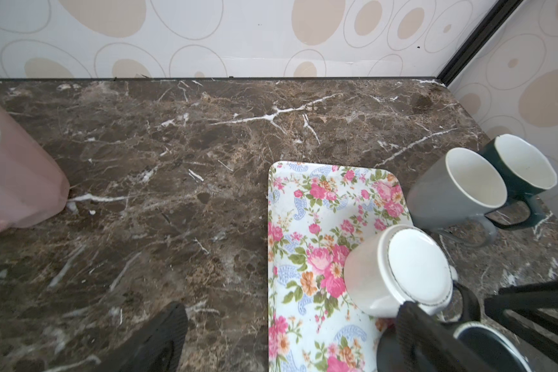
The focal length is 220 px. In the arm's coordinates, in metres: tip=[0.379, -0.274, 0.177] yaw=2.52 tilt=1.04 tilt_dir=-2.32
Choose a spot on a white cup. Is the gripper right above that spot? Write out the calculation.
White cup: pixel (397, 268)
Going straight down, the gripper lands at: (255, 330)
Error right in the image ≈ 0.121 m
Error up in the image ≈ 0.044 m
Image right, in the arm's axes = (cos(yaw), sin(yaw)) = (cos(2.52), sin(2.52)) = (-0.813, 0.582)
Image up, in the arm's axes = (-sin(yaw), cos(yaw)) = (-0.582, -0.813)
Move = error right × image right + error up × image up = 0.121 × (-0.813, 0.582) + 0.044 × (-0.582, -0.813) = (-0.124, 0.035) m
New position = tip + move = (0.379, -0.274) + (-0.124, 0.035) = (0.255, -0.239) m
Distance to move = √((-0.124)² + 0.035²) = 0.129 m
Lined up (within 0.02 m)? 0.129 ≥ 0.02, so no
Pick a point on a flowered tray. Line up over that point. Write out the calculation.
Flowered tray: pixel (330, 205)
Going straight down, the gripper lands at: (255, 330)
Error right in the image ≈ 0.097 m
Error up in the image ≈ 0.147 m
Image right, in the arm's axes = (cos(yaw), sin(yaw)) = (cos(2.52), sin(2.52)) = (-0.813, 0.582)
Image up, in the arm's axes = (-sin(yaw), cos(yaw)) = (-0.582, -0.813)
Move = error right × image right + error up × image up = 0.097 × (-0.813, 0.582) + 0.147 × (-0.582, -0.813) = (-0.164, -0.063) m
New position = tip + move = (0.379, -0.274) + (-0.164, -0.063) = (0.215, -0.337) m
Distance to move = √((-0.164)² + (-0.063)²) = 0.176 m
Lined up before the move (within 0.02 m)? 0.176 ≥ 0.02, so no
